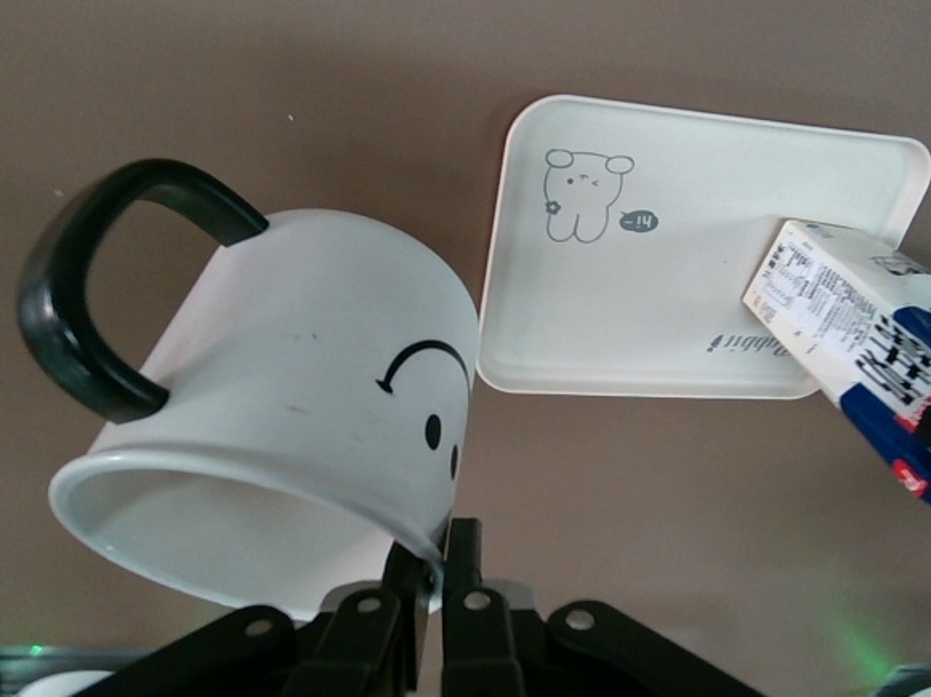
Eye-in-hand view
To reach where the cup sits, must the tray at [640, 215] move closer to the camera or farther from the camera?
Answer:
closer
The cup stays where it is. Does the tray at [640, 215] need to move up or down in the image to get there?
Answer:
down
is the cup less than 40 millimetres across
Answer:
no
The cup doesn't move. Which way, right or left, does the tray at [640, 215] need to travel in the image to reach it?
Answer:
left
